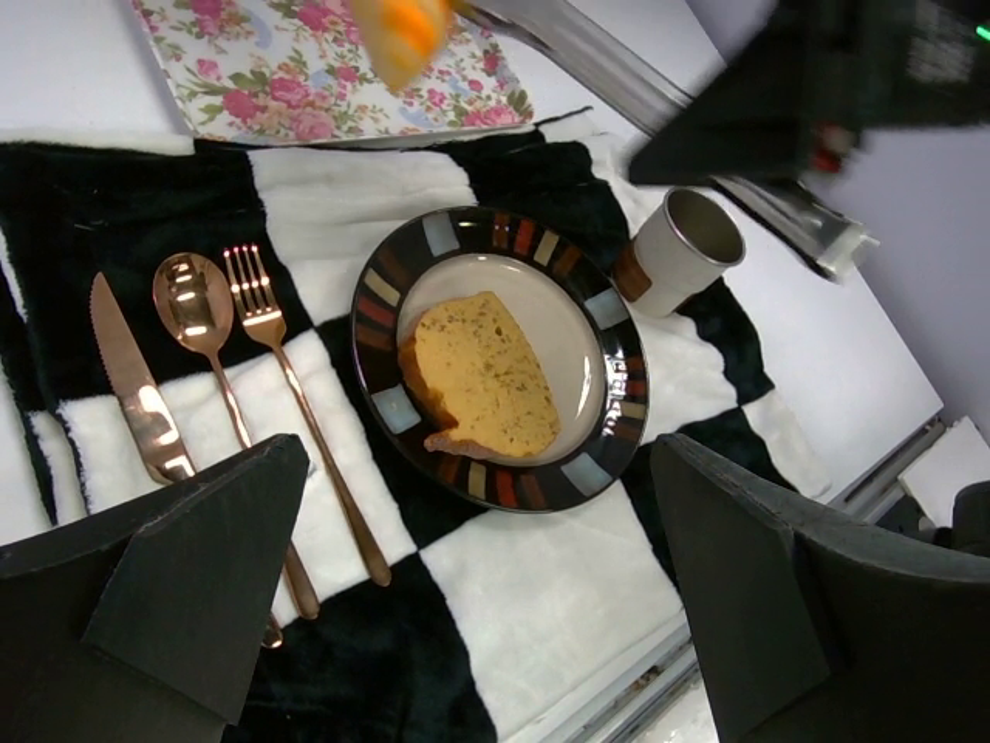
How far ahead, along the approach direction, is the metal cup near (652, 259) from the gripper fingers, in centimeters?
28 centimeters
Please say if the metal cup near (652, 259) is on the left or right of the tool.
right
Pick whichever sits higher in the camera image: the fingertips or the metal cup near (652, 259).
the metal cup near (652, 259)
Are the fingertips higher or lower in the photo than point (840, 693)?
higher
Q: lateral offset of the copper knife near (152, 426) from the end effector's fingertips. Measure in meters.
0.17 meters left
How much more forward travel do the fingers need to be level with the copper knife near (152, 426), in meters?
0.09 meters
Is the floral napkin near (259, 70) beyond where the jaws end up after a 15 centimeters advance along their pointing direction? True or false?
true
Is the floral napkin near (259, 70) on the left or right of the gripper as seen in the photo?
left
